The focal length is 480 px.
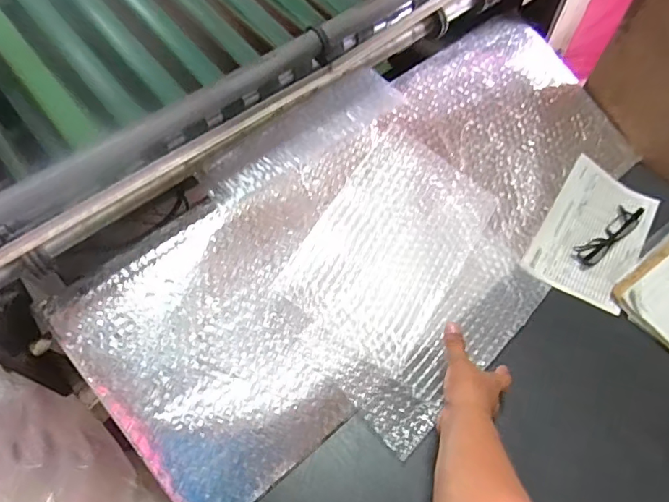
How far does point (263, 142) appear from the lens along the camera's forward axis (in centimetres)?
58.4

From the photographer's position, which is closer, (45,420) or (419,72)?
(45,420)

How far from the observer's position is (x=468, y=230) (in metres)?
0.649

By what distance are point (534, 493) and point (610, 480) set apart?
0.283 feet

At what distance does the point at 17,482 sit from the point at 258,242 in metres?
0.438

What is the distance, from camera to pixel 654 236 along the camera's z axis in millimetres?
698

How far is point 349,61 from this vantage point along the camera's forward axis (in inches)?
22.89

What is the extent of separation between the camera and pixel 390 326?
599 mm

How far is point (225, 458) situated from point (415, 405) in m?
0.226

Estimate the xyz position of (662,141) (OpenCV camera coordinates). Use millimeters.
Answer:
(500, -167, 736)

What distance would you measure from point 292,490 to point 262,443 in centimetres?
6.6

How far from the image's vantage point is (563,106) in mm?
754

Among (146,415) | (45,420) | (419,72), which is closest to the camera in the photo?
(146,415)

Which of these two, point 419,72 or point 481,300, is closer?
point 481,300

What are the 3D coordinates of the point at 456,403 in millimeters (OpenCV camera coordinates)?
(118, 149, 469)

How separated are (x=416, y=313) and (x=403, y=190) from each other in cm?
17.0

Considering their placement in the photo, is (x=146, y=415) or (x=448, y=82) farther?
(x=448, y=82)

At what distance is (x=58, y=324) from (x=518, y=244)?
0.592 metres

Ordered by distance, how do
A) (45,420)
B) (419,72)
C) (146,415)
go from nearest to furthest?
(146,415) < (45,420) < (419,72)

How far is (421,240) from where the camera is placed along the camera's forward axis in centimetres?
64.0

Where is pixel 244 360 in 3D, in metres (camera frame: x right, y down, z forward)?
(-0.106, 0.129, 0.569)

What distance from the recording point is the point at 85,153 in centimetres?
45.9

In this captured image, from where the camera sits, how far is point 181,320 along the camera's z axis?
0.561 meters
